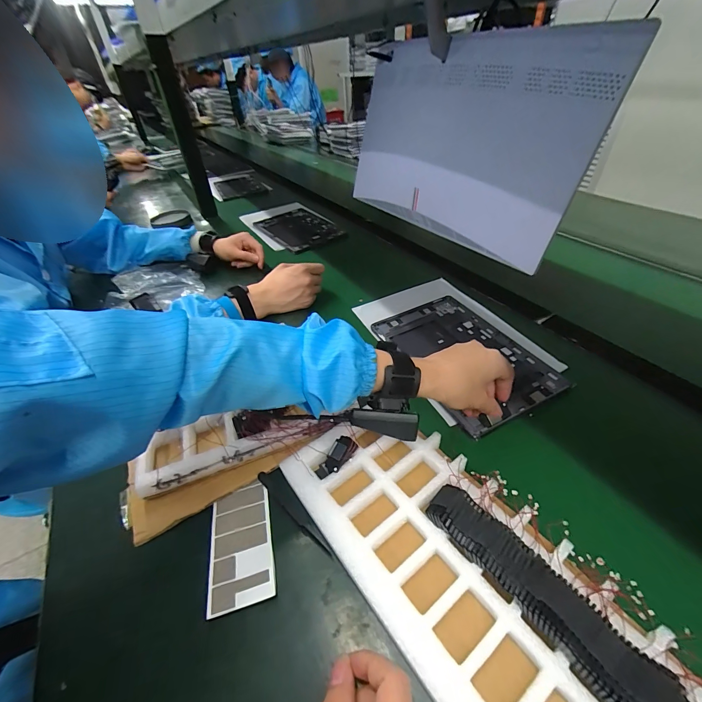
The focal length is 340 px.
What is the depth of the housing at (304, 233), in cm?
95.2
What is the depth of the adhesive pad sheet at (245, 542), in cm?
32.5
